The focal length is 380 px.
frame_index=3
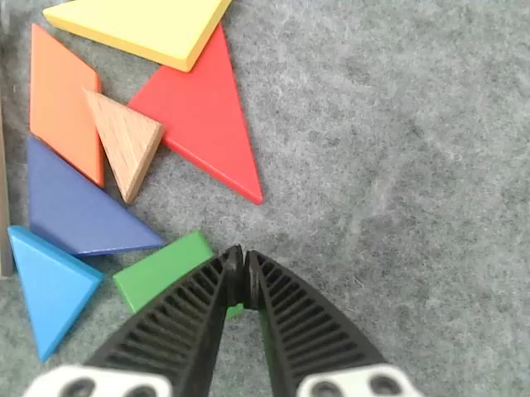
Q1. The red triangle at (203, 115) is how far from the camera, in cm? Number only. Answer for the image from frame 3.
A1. 16

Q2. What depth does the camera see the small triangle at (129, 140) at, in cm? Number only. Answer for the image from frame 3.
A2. 15

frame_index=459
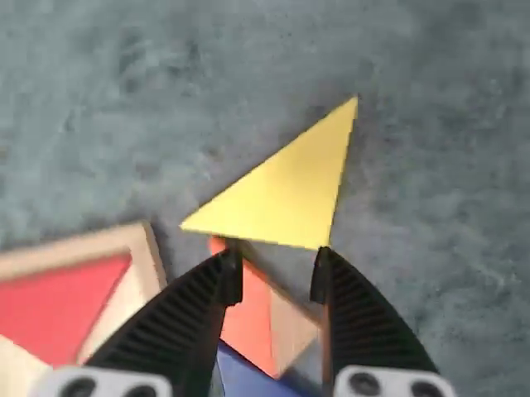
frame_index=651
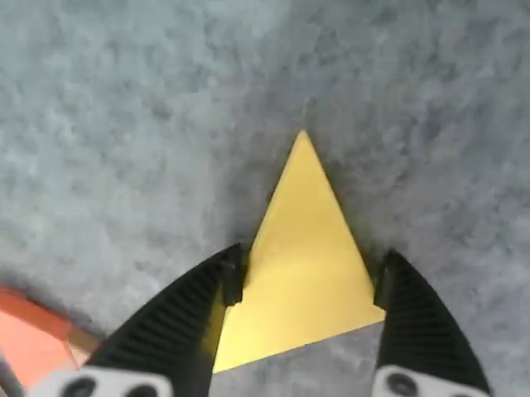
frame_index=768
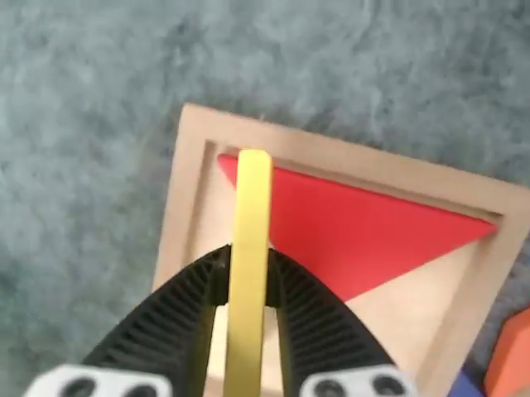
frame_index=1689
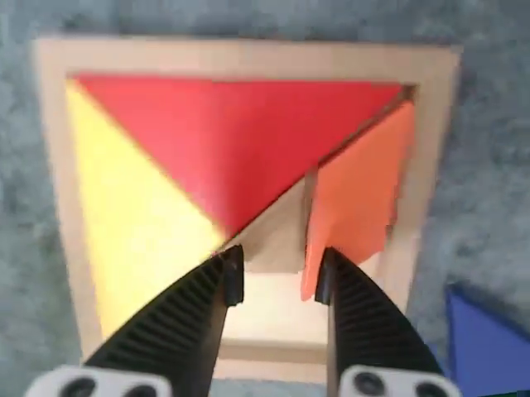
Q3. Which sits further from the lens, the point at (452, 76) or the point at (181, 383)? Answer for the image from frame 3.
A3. point at (452, 76)

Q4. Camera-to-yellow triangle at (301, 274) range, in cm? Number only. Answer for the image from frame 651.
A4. 12

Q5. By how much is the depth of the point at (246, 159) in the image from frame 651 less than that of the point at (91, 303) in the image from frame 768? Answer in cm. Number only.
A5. 6

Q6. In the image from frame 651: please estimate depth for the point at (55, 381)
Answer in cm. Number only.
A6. 7

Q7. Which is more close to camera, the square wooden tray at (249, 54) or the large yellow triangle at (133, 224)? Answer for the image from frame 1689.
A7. square wooden tray

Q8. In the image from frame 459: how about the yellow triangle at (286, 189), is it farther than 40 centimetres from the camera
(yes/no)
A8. No

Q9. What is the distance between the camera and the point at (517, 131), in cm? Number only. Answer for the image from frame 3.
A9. 18

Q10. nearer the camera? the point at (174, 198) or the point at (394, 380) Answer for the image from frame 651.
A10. point at (394, 380)

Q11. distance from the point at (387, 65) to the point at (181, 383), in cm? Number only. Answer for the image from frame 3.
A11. 16

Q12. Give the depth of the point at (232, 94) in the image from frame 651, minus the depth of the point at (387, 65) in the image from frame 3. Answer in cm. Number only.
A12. -8

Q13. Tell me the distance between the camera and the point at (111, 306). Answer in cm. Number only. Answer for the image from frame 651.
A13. 14

